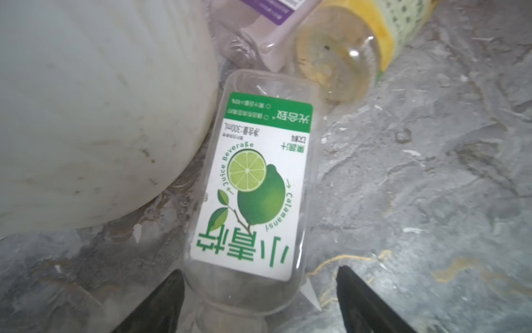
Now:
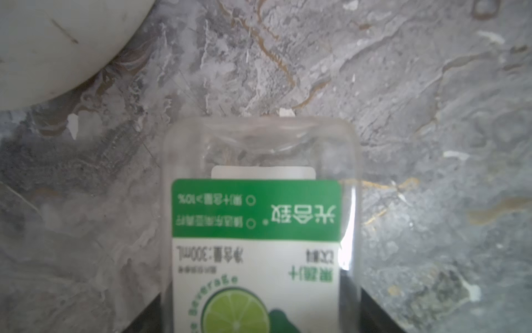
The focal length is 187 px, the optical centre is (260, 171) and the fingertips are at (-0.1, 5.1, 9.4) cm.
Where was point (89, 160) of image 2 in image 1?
[147, 258]
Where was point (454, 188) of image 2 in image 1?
[418, 255]
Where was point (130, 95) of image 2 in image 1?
[180, 207]
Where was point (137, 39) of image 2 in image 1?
[187, 170]
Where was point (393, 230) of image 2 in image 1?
[383, 293]
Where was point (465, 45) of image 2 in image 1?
[397, 158]
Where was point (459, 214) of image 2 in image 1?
[427, 275]
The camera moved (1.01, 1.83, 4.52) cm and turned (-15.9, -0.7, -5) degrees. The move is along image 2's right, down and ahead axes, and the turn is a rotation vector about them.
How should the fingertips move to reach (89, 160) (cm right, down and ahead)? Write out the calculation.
Same point in image 1: (147, 258)
Lens distortion: small
Without the rotation = (147, 258) rotated by (15.9, 0.7, 5) degrees = (154, 192)
Parallax in x = 154 − 89 = 65 px
Pixels from centre = 154 − 260 = -106 px
Depth = (focal length × move right − pixels from centre × move ahead) ÷ parallax = (187 × 1.01 − (-106) × 4.52) ÷ 65 = (188.87 − (-479.12)) ÷ 65 = 667.99 ÷ 65 = 10.3 cm
Right of the camera = (x − centre x) × depth ÷ focal length = (89 − 260) × 10.3 ÷ 187 = -9.4 cm
Down from the camera = (y − centre y) × depth ÷ focal length = (160 − 171) × 10.3 ÷ 187 = -0.6 cm
From the fingertips = (right, down, depth) − fingertips = (-9.4, -0.6, 10.3) − (-0.1, 5.1, 9.4) = (-9.3, -5.7, 0.9) cm
Between the fingers? no
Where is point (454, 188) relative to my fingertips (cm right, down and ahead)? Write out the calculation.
Same point in image 1: (418, 255)
Lens distortion: small
Without the rotation = (418, 255) rotated by (15.9, 0.7, 5) degrees = (403, 211)
Parallax in x = 403 − 454 = -51 px
Pixels from centre = 403 − 260 = 143 px
Depth = (focal length × move right − pixels from centre × move ahead) ÷ parallax = (187 × 1.01 − 143 × 4.52) ÷ (-51) = (188.87 − 646.36) ÷ (-51) = -457.49 ÷ (-51) = 9.0 cm
Right of the camera = (x − centre x) × depth ÷ focal length = (454 − 260) × 9.0 ÷ 187 = 9.3 cm
Down from the camera = (y − centre y) × depth ÷ focal length = (188 − 171) × 9.0 ÷ 187 = 0.8 cm
From the fingertips = (right, down, depth) − fingertips = (9.3, 0.8, 9.0) − (-0.1, 5.1, 9.4) = (9.4, -4.3, -0.4) cm
Between the fingers? no
